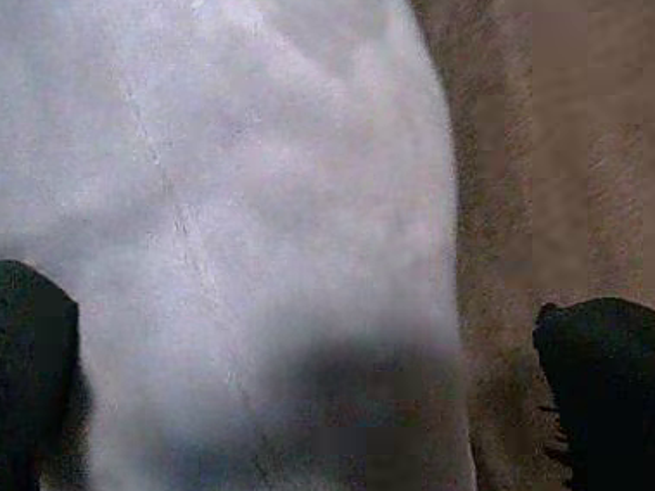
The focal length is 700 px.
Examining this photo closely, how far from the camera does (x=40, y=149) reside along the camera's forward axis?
0.334 ft

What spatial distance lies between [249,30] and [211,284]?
0.114 feet

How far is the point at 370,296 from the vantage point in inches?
3.81

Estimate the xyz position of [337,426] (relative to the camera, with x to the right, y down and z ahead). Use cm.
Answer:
(0.1, 2.4, 9.5)

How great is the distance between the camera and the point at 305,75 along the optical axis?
9.5 centimetres

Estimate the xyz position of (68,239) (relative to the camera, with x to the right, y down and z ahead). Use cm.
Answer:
(-3.9, -0.1, 10.2)

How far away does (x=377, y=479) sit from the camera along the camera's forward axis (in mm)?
96

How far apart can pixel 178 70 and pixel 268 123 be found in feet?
0.05

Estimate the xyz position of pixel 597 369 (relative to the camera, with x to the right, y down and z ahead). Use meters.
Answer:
(0.034, 0.016, 0.092)

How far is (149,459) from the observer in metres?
0.10

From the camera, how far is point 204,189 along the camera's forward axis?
96mm

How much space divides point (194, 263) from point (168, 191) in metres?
0.01

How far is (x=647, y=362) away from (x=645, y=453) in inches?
0.41

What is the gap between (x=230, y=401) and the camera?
0.09 m

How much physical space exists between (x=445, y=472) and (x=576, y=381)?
0.072 feet

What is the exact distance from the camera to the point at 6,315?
0.08 meters

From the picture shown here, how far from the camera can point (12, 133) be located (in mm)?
103

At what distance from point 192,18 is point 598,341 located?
0.223 ft
